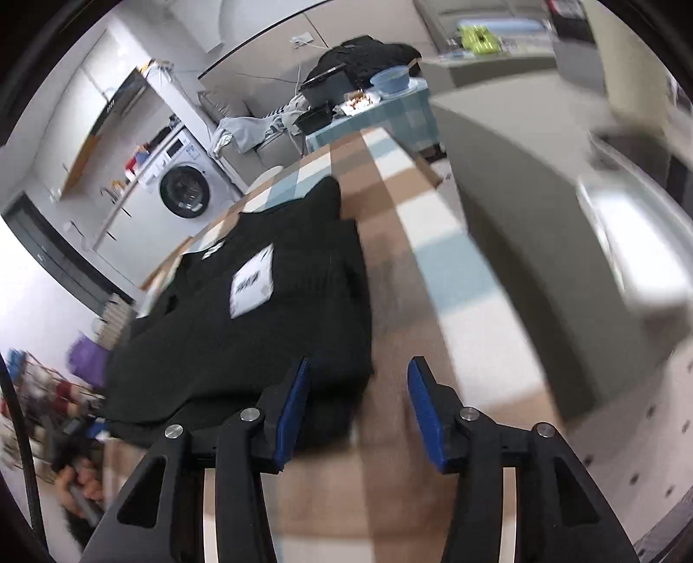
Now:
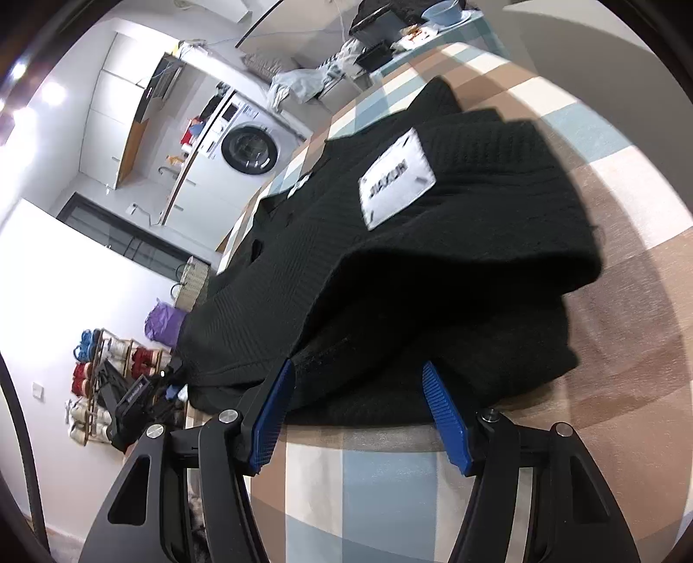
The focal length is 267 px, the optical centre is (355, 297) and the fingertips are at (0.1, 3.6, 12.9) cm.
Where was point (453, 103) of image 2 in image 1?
[334, 209]
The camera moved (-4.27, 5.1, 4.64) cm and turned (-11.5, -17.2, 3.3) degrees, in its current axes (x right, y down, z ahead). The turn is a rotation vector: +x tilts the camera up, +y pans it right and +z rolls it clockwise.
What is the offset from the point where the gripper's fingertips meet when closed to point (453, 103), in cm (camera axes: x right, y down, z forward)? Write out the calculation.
Match in image 1: (334, 209)
Lens distortion: too large to triangulate
Depth ≈ 18.9 cm
Right of the camera ≈ 9.2 cm
Down from the camera ≈ -18.2 cm
From the fingertips = (right, down, depth) − fingertips = (9.2, -18.2, 18.9) − (0.1, 3.6, 12.9) = (9.1, -21.8, 6.0) cm
Between the fingers? no
